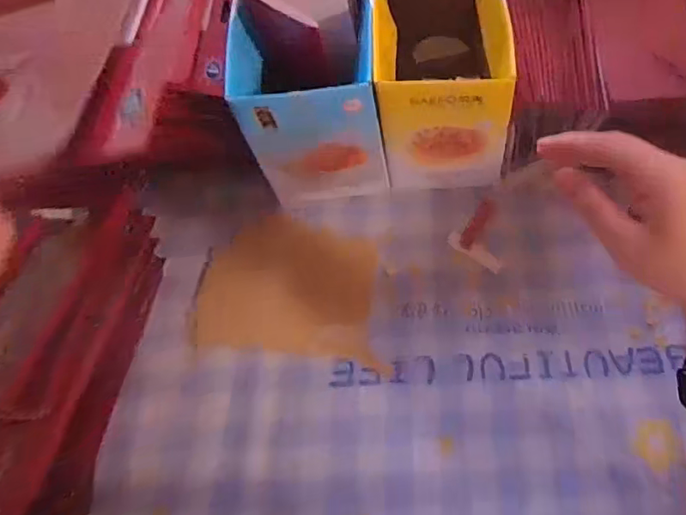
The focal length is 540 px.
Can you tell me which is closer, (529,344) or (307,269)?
(529,344)

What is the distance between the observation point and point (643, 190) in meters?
0.257

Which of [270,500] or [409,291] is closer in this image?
[270,500]

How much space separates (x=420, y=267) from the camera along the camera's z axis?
0.508m

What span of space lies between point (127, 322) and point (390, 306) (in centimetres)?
22.1

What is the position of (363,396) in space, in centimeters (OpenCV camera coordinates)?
(2.2, 11.1, 46.9)

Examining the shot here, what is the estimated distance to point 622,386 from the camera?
43.1cm

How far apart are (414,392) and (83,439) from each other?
0.829ft

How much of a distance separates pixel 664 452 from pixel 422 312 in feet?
0.729

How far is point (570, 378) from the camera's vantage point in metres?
0.441

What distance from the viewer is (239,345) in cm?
50.7

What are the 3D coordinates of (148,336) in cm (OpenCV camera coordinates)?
(-15.7, 6.1, 51.5)

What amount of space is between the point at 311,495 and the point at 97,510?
153 millimetres

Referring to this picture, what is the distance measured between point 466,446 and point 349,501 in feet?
0.315

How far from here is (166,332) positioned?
1.688ft

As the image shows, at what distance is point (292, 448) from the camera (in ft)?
1.532

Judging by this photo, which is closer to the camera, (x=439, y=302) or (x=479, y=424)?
(x=479, y=424)

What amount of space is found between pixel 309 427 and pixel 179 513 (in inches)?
4.05

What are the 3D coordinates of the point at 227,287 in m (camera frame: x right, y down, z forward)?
(-0.099, 0.023, 0.532)

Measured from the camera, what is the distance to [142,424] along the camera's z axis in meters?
0.490

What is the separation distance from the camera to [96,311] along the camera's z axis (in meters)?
0.513
